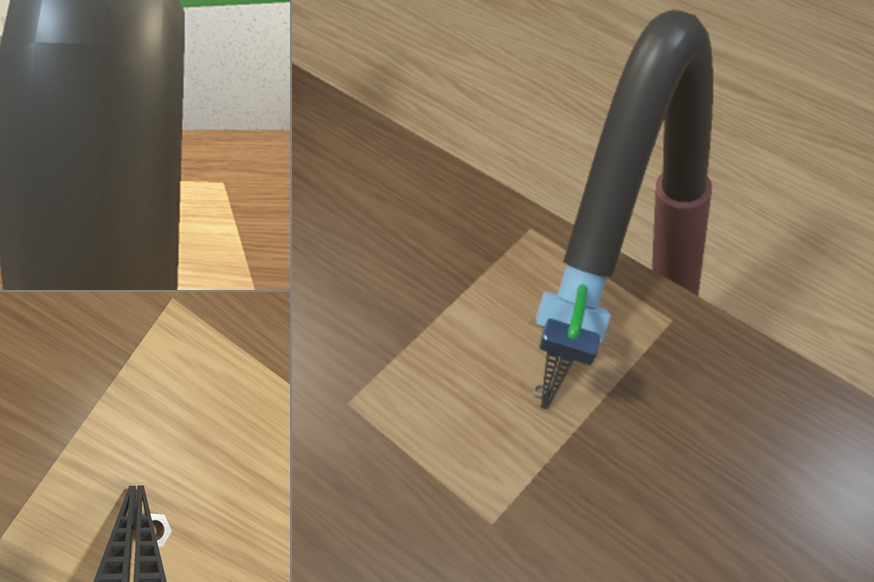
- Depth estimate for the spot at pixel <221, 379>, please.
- About 0.210m
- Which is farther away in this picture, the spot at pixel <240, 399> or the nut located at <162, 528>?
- The spot at pixel <240, 399>
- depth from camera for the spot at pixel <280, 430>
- About 0.214m
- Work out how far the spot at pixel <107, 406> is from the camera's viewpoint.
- About 0.175m
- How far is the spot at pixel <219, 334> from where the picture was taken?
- About 0.223m
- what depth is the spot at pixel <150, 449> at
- About 0.176m
